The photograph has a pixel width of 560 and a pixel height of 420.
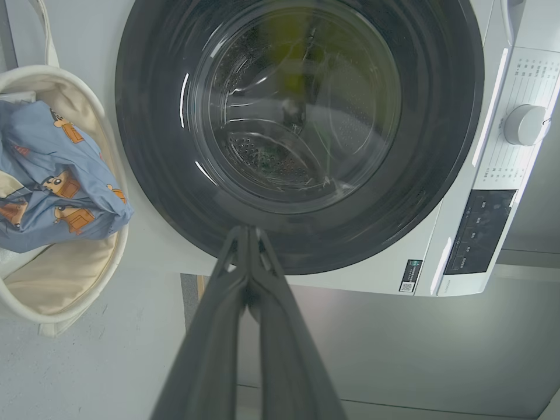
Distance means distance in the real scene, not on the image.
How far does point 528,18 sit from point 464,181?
0.217 metres

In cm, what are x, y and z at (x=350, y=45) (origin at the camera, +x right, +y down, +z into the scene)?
(9.6, -22.2, 38.8)

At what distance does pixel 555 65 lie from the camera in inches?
14.71

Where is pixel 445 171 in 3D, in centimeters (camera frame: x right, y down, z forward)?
(21.5, -5.0, 38.7)

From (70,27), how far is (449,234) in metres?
0.658

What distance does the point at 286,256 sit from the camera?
448 millimetres

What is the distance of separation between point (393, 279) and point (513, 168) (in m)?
0.244

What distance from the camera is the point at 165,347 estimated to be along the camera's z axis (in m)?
1.217

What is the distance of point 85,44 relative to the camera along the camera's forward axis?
0.384 metres

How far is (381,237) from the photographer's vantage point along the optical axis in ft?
1.388

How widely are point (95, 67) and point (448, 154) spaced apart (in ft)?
1.671

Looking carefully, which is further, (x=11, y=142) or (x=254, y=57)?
(x=254, y=57)

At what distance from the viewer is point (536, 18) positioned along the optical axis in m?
0.352

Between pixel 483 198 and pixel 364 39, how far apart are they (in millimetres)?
294

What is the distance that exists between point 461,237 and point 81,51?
2.148ft

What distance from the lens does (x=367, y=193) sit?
0.426 metres

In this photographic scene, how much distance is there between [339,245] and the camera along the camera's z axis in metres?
0.437

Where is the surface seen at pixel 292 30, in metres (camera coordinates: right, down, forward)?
(0.017, -0.245, 0.383)

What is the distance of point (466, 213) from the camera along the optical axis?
461mm

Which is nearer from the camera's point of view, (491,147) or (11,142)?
(11,142)

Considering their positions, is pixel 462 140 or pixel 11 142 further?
pixel 462 140
